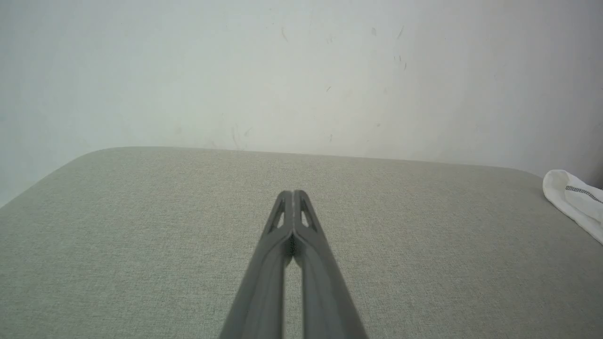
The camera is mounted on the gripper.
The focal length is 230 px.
I'm trying to tell which is farther from the camera, the spot at (413, 12) or the spot at (180, 184). Answer: the spot at (413, 12)
Quick check: how far is the spot at (416, 221) from the spot at (123, 213)? Answer: 37.2 cm
how far away is the spot at (476, 306) from the camera in this shot Answer: 21.6 cm
